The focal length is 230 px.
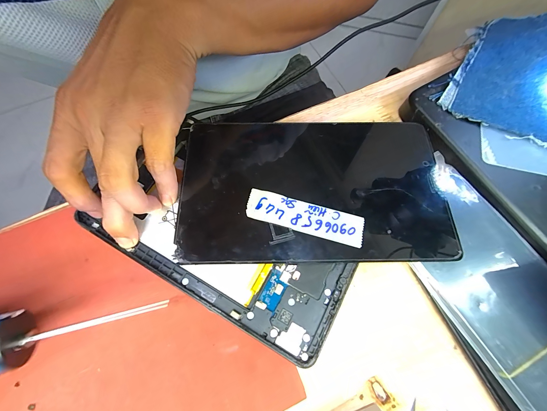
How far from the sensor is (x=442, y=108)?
20.4cm

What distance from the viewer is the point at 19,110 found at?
3.465ft

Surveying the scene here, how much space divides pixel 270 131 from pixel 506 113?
0.27 meters

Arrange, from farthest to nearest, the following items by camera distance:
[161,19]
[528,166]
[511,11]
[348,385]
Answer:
1. [511,11]
2. [528,166]
3. [348,385]
4. [161,19]

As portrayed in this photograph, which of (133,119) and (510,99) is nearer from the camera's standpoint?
(133,119)

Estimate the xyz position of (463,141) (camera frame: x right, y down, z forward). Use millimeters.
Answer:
(159, -54, 196)

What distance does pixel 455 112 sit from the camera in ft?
0.66

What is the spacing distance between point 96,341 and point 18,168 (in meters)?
1.31

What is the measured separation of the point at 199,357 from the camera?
0.16 m

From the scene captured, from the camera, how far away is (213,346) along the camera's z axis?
16.0 centimetres

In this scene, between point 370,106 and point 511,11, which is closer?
point 370,106

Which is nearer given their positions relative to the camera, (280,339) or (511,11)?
(280,339)

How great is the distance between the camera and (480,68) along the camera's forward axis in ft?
0.69

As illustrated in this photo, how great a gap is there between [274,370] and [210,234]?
0.10 meters

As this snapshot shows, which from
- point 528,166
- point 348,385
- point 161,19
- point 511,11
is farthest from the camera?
point 511,11

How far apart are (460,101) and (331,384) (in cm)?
24.6

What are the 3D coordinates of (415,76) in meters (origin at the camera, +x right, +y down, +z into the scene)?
(0.151, -0.137, 0.248)

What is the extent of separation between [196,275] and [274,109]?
323 mm

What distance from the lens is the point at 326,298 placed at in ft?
0.55

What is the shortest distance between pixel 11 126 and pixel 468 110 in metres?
1.60

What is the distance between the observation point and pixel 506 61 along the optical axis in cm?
21.3

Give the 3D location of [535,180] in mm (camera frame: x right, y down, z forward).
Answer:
(202, -19, 180)

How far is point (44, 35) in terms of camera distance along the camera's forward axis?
0.17 metres
